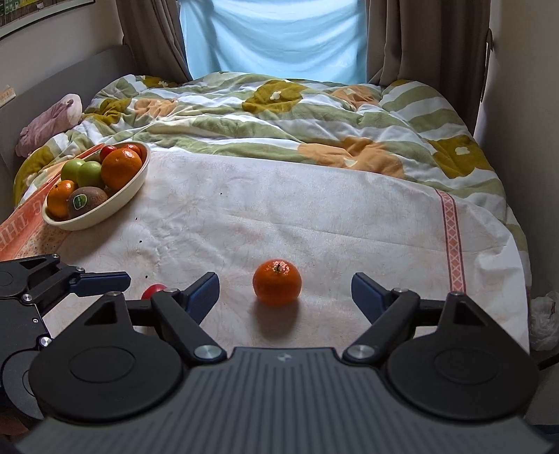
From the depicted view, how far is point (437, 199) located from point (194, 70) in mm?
1738

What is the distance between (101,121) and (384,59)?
1.324 metres

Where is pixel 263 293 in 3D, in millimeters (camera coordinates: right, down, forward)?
(-14, 60, 191)

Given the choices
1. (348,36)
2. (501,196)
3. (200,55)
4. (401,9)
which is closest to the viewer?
(501,196)

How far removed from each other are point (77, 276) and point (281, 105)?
0.863 meters

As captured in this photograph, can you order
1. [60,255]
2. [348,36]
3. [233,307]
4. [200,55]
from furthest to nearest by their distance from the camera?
[200,55] → [348,36] → [60,255] → [233,307]

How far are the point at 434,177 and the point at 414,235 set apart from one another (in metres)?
0.443

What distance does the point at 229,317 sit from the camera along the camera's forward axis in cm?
19.4

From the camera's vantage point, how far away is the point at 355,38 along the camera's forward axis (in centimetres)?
113.8

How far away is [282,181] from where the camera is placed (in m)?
0.317

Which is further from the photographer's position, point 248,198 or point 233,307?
point 248,198

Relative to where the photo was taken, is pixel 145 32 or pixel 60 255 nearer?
pixel 60 255

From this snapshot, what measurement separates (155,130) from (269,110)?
1.478 ft

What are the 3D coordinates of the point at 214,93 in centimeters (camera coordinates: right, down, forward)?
(-32.5, -58.3, 113.2)

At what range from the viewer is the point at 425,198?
0.271 metres

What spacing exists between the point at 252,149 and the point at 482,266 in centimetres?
62.8

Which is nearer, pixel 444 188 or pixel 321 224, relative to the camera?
pixel 321 224

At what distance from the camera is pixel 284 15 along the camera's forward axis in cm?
114.7

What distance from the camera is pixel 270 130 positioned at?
0.790m

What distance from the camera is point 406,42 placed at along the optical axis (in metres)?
0.821

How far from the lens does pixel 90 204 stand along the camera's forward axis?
255 mm

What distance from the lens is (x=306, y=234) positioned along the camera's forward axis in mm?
254

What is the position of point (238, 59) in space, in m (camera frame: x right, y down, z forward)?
(-0.269, -0.967, 1.397)
